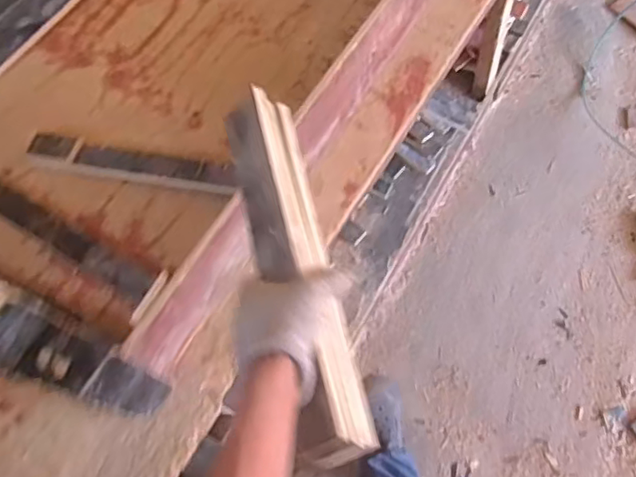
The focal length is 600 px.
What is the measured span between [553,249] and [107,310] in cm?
117.8

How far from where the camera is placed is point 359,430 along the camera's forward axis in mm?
522

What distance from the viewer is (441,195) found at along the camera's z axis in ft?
5.52

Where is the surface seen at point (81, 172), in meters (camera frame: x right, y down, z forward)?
(-0.349, -0.099, 1.035)

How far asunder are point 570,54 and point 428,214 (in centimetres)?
80.6

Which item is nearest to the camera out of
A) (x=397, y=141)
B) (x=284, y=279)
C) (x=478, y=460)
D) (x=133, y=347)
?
(x=284, y=279)

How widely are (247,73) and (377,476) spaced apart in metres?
0.81

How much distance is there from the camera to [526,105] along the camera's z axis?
181.4 cm

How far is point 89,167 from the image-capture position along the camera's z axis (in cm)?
103.7

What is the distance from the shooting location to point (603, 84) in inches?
73.18

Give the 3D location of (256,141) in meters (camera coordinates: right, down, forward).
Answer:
(-0.054, -0.097, 0.631)

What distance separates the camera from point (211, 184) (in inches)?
40.01

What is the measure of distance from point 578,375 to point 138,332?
116.1 cm

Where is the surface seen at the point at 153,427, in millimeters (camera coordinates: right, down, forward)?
(-214, 262, 880)

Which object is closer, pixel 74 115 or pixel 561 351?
pixel 74 115

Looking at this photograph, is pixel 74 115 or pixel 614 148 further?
pixel 614 148

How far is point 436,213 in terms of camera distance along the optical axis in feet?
5.52

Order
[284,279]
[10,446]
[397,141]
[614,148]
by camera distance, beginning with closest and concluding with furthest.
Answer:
[284,279], [10,446], [397,141], [614,148]

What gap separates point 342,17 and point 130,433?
2.588 feet

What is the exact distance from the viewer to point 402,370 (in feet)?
4.95

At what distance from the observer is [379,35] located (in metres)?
1.00

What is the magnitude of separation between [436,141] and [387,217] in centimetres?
26.5

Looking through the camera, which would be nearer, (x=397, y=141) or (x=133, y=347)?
(x=133, y=347)
